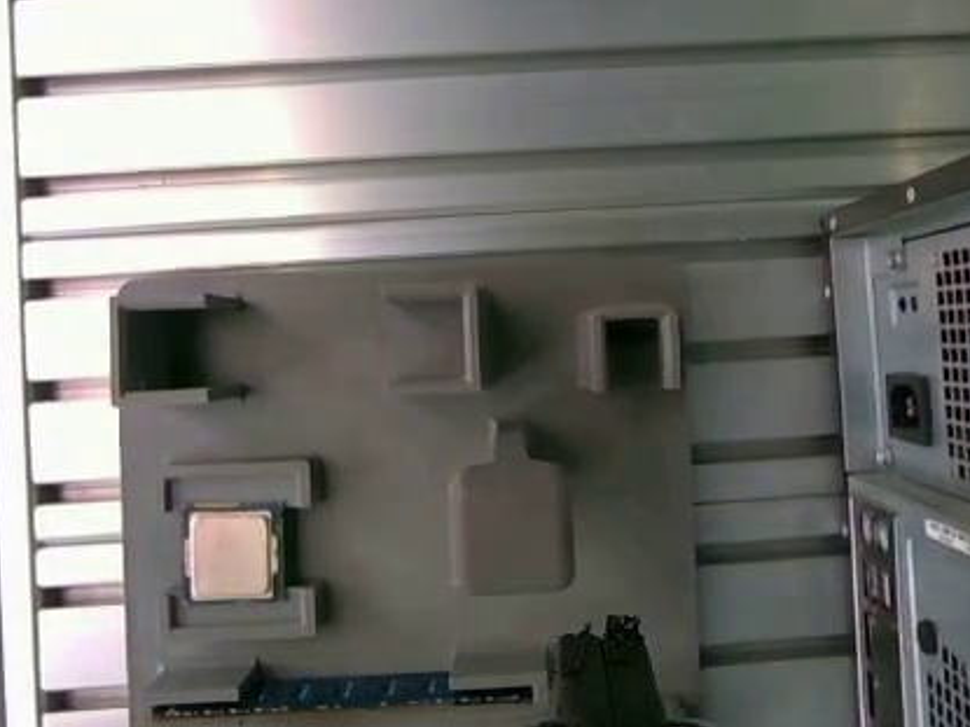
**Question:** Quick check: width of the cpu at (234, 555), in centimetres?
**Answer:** 3.3 centimetres

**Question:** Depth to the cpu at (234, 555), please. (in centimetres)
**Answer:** 33.8 centimetres

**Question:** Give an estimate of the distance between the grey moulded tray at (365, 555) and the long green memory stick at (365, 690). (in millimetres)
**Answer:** 49 millimetres

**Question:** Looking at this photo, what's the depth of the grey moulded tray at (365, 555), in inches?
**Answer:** 13.9 inches

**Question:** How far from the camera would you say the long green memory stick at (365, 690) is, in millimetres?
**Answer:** 338 millimetres

